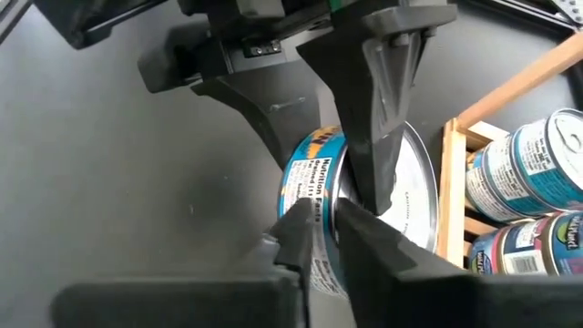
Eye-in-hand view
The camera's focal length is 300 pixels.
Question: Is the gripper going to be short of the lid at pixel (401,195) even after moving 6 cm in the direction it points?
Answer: No.

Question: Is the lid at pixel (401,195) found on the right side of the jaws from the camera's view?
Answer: Yes.

